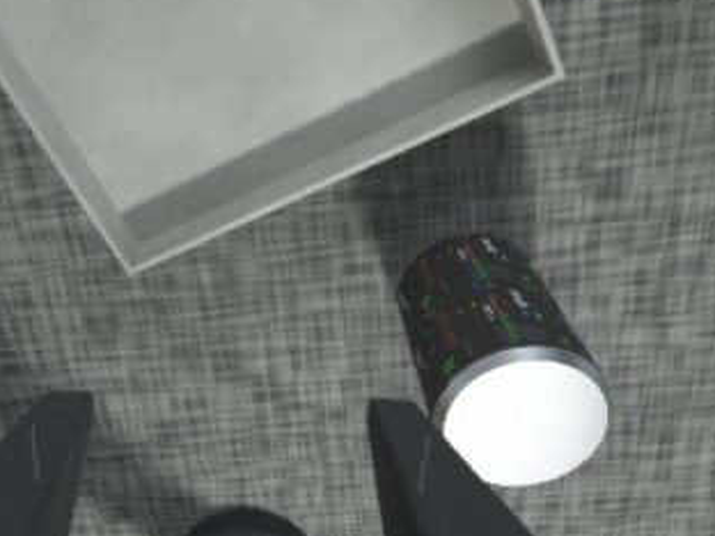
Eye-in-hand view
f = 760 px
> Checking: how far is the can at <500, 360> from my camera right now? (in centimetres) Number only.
32.1
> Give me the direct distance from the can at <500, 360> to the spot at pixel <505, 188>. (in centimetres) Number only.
11.5
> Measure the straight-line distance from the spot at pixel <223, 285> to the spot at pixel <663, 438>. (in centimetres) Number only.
28.2
